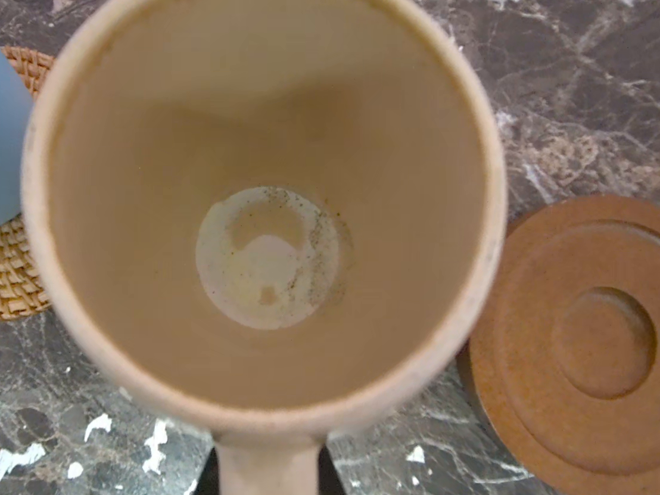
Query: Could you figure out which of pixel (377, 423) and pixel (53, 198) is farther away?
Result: It would be pixel (377, 423).
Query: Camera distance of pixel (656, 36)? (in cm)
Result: 19.9 centimeters from the camera.
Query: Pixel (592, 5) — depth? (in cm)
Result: Somewhere near 19.5 centimeters.
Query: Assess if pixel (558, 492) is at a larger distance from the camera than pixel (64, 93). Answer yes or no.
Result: yes
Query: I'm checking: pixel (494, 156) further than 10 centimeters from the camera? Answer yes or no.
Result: no
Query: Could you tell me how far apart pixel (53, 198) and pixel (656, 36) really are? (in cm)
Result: 24.4 centimeters or so.
